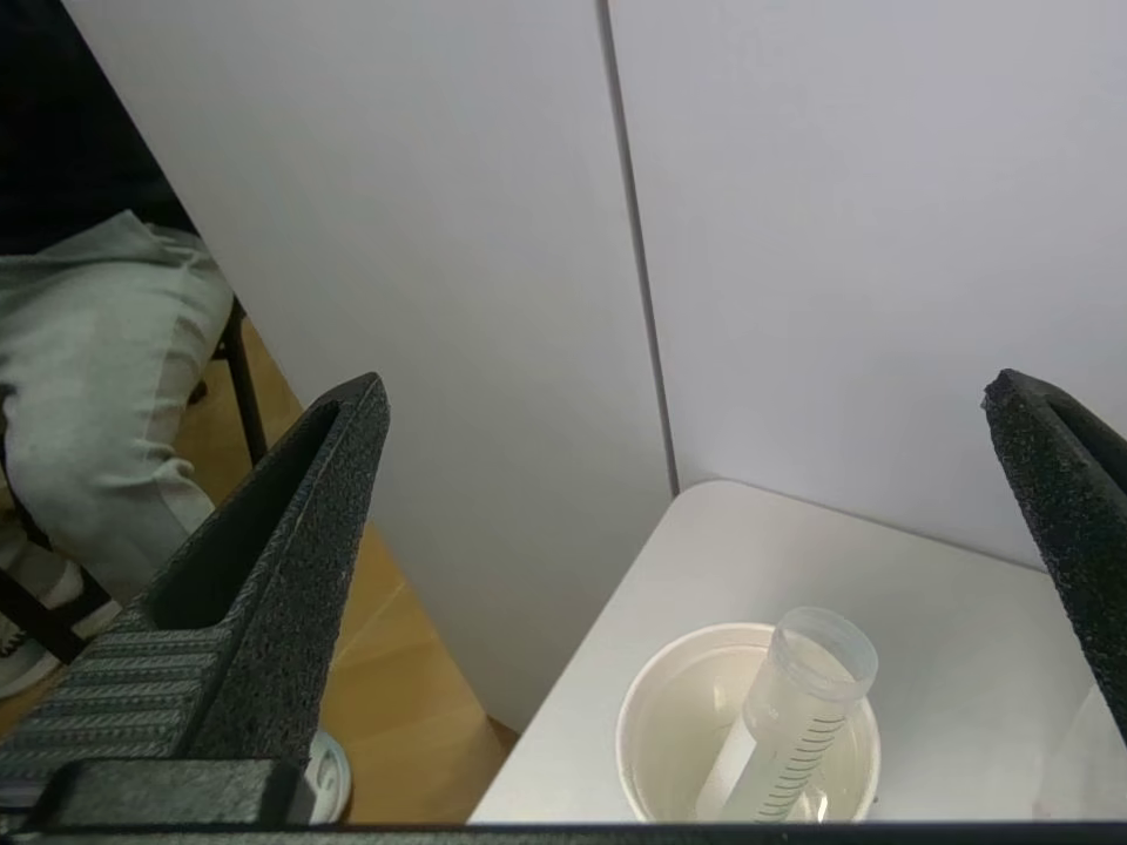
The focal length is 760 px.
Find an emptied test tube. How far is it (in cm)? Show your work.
Location: (817, 670)
Edges: (743, 705), (831, 746)
Size in the image = sqrt((831 - 743)^2 + (746 - 705)^2) = 97 px
True size ≈ 3.1 cm
Depth = focal length * true size / size in the image = 760 * 3.1 / 97 = 24.3 cm
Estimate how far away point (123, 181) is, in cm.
109.2
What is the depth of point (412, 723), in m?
1.25
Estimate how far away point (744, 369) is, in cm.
37.3
